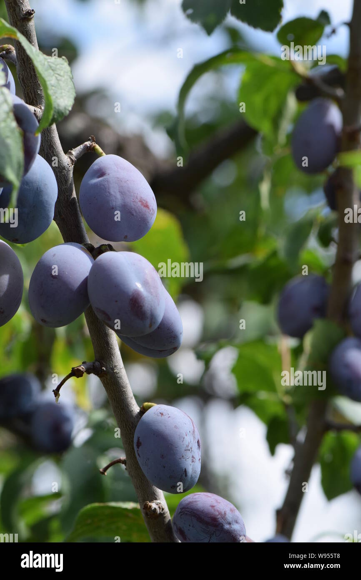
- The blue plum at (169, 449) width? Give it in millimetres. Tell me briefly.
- For the blue plum at (169, 449), the width is 30 mm.
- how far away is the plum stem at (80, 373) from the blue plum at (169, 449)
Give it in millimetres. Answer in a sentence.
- The distance from the blue plum at (169, 449) to the plum stem at (80, 373) is 53 mm.
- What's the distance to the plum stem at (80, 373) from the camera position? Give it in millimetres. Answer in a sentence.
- Judging by eye, the plum stem at (80, 373) is 417 mm from the camera.
